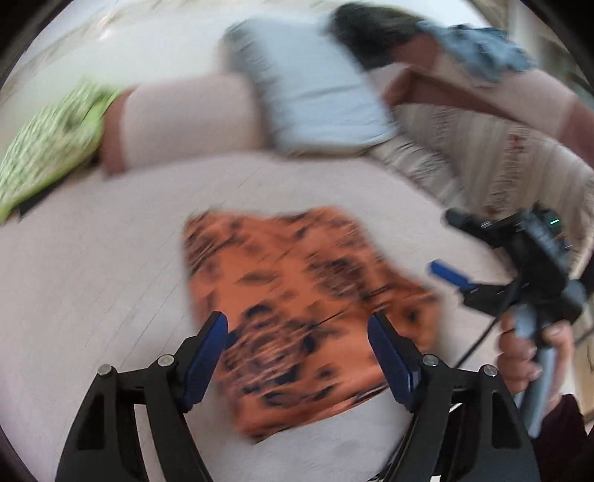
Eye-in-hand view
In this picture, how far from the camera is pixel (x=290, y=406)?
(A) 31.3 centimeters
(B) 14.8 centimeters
B
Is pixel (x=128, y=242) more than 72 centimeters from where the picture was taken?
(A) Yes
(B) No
B
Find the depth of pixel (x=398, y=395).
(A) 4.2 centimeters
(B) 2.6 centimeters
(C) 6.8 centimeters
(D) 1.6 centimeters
C
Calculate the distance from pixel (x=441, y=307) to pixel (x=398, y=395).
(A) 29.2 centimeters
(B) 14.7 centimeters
A
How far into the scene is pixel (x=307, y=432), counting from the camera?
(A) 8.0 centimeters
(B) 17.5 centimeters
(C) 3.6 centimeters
B
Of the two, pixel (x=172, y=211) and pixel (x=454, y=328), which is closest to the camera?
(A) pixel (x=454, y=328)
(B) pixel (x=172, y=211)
A
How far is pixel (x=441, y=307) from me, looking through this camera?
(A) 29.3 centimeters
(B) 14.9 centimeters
A
